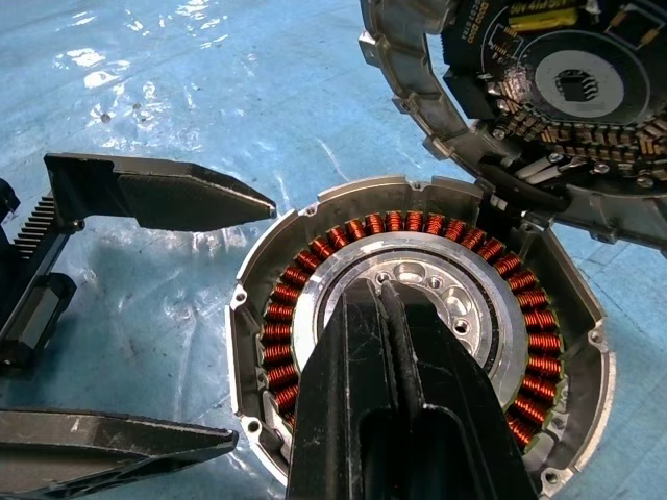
true distance the motor housing seen at (483,324) to pixel (647,300): 0.070 m
camera-to-pixel (647,300) distance: 0.135 m
the motor housing seen at (483,324) camera range: 0.109 m
pixel (195,281) distance from lens: 0.161 m
pixel (584,298) vs pixel (165,258) farther: Pixel (165,258)
